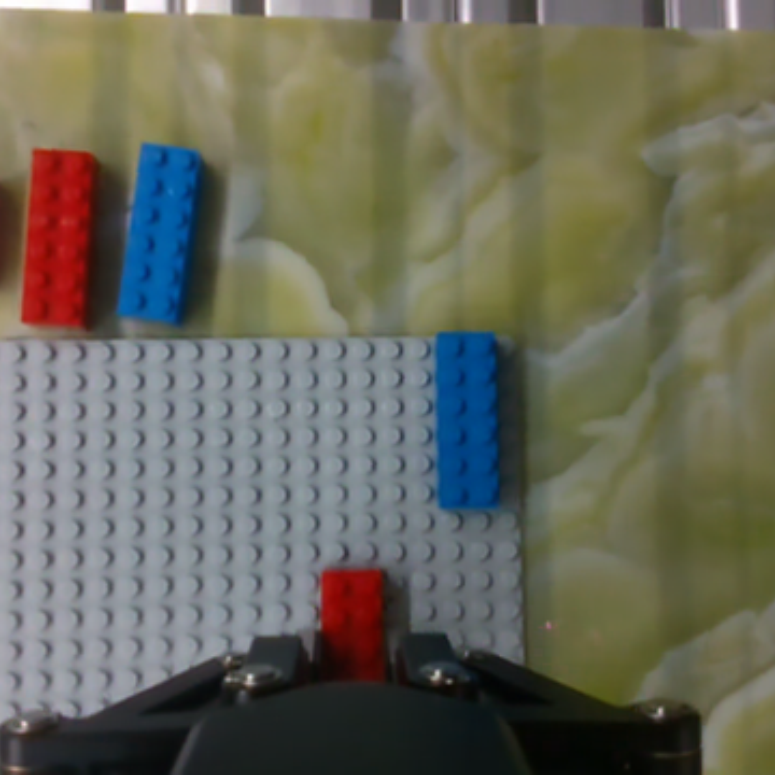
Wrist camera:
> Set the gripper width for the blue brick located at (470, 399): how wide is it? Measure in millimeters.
I'd estimate 16 mm.
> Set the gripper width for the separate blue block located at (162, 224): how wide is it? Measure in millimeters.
I'd estimate 17 mm.
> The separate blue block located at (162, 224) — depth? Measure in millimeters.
The camera is 264 mm from the separate blue block located at (162, 224).
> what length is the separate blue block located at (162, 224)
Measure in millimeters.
I'd put the separate blue block located at (162, 224) at 48 mm.
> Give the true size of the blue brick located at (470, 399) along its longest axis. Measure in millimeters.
Approximately 47 mm.
